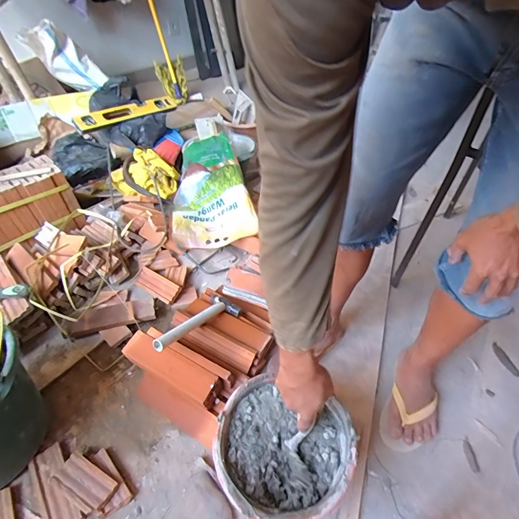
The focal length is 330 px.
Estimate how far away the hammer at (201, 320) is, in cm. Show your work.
Opposite edges: (152, 345), (238, 306)
Real size across the view ≈ 22.2 cm
Apparent size = √((238 − 152)² + (345 − 306)²) = 94 px
Distance from the camera = focal length × real size ÷ apparent size = 330 × 22.2 ÷ 94 = 77.9 cm
